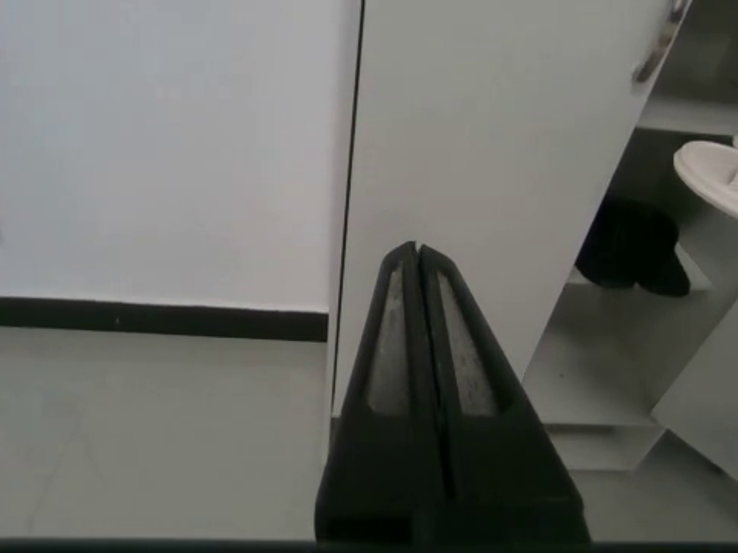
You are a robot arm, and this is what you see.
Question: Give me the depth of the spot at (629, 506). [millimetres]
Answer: About 883 millimetres

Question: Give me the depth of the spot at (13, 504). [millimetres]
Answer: About 786 millimetres

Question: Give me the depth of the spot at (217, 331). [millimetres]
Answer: About 1042 millimetres

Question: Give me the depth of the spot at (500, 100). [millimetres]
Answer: About 471 millimetres

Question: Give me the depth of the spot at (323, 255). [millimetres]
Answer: About 912 millimetres

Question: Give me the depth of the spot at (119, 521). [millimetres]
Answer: About 780 millimetres

